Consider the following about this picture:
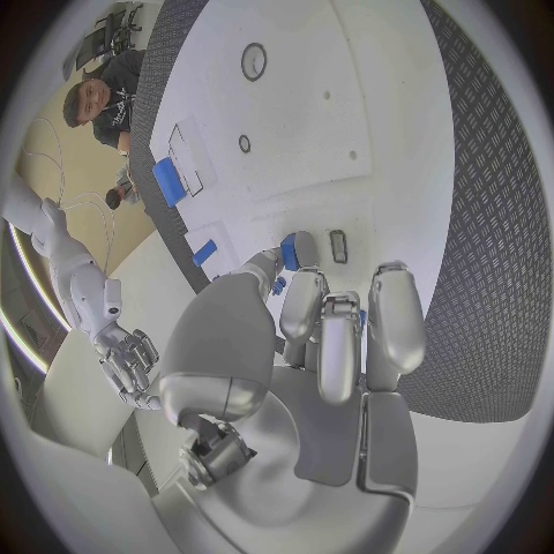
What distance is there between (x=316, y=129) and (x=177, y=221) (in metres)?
0.353

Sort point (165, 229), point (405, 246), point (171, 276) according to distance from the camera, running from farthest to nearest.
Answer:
point (171, 276), point (165, 229), point (405, 246)

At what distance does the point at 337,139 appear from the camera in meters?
0.072

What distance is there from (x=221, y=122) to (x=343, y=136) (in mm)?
105

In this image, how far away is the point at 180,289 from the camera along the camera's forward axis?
1.275 metres

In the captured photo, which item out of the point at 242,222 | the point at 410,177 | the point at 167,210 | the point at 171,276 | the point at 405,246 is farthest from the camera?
the point at 171,276

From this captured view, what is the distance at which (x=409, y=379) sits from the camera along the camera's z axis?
161 millimetres

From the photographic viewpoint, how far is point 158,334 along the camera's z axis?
110.6 cm

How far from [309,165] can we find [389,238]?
6.6 cm

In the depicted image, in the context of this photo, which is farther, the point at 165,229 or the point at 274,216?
the point at 165,229

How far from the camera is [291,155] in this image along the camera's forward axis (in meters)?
0.092

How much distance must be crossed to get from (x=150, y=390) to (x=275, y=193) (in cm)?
174.4

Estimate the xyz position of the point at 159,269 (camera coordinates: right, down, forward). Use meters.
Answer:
(-1.023, -0.060, 1.106)

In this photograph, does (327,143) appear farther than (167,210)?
No

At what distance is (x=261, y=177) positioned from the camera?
11.6 centimetres

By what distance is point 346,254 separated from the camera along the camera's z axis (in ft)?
0.369

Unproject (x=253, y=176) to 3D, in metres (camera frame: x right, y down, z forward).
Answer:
(-0.022, -0.069, 0.120)

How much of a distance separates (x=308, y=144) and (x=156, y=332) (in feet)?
5.108

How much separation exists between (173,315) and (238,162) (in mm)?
1492

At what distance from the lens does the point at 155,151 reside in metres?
0.195

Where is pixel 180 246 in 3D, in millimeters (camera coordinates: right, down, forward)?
(-290, -75, 400)

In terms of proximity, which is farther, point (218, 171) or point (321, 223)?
point (218, 171)

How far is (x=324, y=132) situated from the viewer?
73 millimetres
